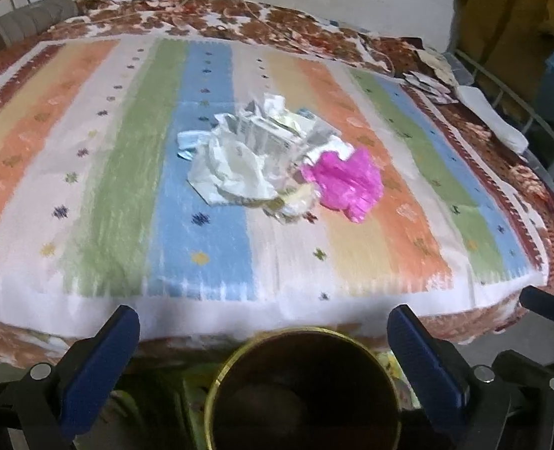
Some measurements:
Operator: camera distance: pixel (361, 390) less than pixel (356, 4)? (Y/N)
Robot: Y
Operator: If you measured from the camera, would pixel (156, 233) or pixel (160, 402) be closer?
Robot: pixel (156, 233)
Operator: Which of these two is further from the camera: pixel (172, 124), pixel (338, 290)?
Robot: pixel (172, 124)
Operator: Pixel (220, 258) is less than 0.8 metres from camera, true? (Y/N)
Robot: Y
